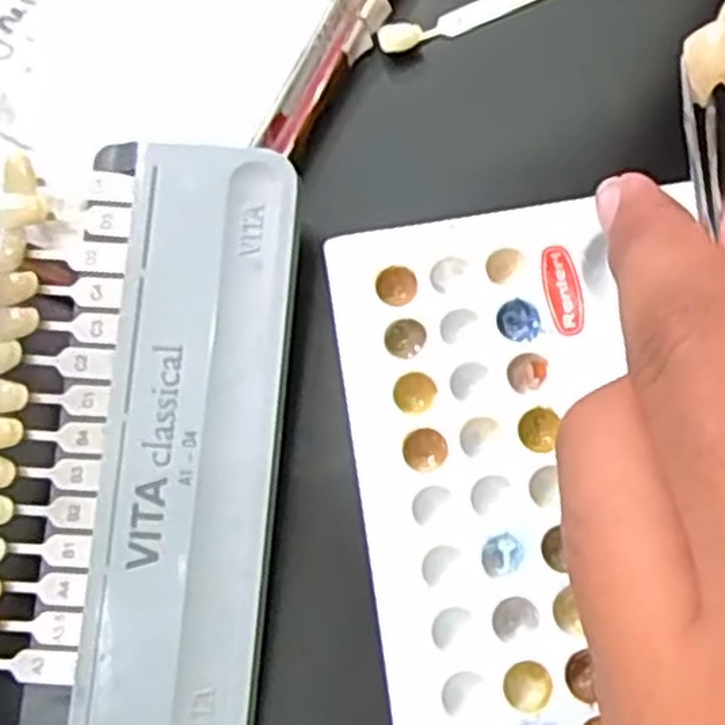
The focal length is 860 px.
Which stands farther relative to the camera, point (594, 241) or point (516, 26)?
point (516, 26)

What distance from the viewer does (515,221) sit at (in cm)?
21.0

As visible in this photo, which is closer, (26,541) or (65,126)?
(26,541)

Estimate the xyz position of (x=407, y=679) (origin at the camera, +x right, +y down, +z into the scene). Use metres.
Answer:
(0.009, 0.067, 0.176)

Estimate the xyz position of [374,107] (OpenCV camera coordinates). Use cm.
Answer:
(0.4, -7.0, 24.7)

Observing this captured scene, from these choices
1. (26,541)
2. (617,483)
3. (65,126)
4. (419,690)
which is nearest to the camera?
(617,483)

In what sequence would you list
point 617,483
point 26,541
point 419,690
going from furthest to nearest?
point 26,541
point 419,690
point 617,483

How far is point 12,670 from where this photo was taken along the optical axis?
192mm

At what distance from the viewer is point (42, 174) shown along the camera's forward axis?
220 mm

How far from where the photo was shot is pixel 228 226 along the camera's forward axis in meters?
0.208

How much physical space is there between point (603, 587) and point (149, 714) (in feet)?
0.427

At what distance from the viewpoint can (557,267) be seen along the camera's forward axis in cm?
20.3

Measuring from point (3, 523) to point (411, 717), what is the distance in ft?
0.324

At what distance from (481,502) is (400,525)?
0.74 inches

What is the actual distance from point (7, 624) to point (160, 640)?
0.112 ft

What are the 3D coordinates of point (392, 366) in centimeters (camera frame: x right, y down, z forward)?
(0.7, 0.1, 20.2)

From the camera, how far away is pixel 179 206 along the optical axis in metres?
0.211

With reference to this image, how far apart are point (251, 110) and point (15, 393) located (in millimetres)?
87

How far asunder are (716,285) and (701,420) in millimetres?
19

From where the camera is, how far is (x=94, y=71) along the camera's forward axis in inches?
9.14

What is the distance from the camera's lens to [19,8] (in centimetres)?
24.3

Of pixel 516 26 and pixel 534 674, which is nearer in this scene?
pixel 534 674

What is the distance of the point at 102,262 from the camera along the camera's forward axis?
21.2 centimetres
